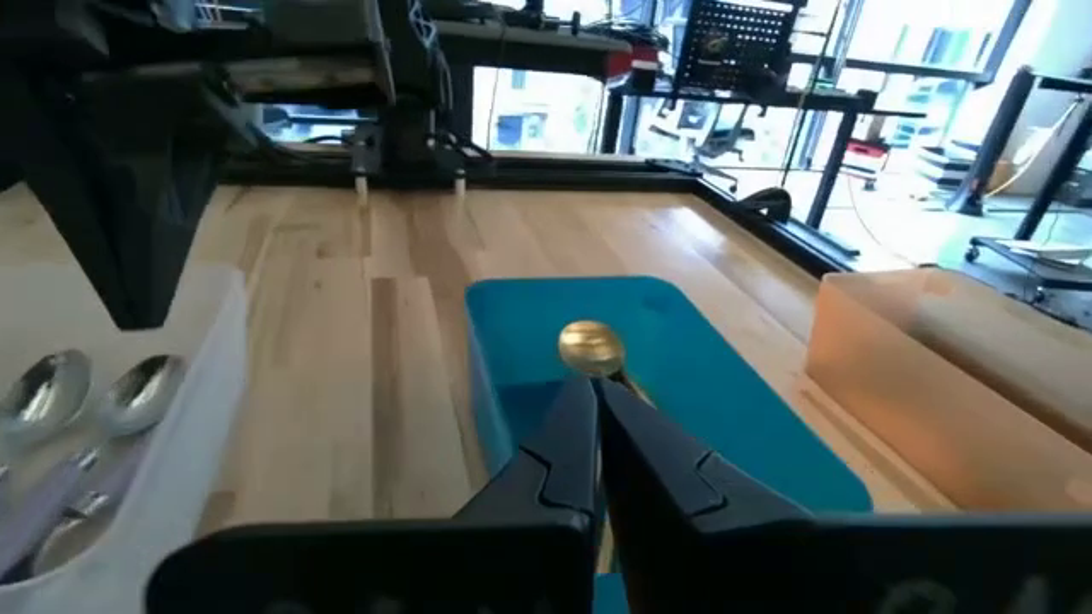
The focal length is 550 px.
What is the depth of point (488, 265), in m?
0.477
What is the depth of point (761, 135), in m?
3.431
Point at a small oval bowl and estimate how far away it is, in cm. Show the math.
Pixel: (46, 393)
Edge pixels: (25, 374), (69, 422)
Size in pixels = sqrt((69 - 25)^2 + (422 - 374)^2) = 65 px
True size: about 3.1 cm
Distance from the camera = focal length * true size / size in pixels = 550 * 3.1 / 65 = 26.2 cm
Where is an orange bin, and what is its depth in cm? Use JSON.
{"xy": [999, 352], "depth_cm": 37.3}
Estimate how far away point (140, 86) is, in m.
0.165
